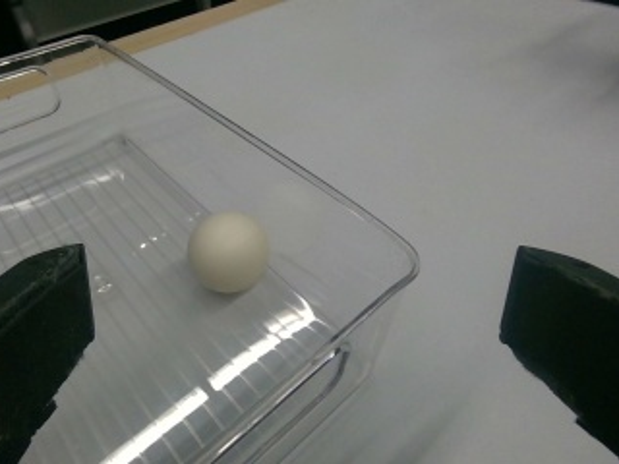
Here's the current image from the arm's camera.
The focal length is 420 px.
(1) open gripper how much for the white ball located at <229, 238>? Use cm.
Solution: 3.9cm
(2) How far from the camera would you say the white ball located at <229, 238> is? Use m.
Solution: 0.201m
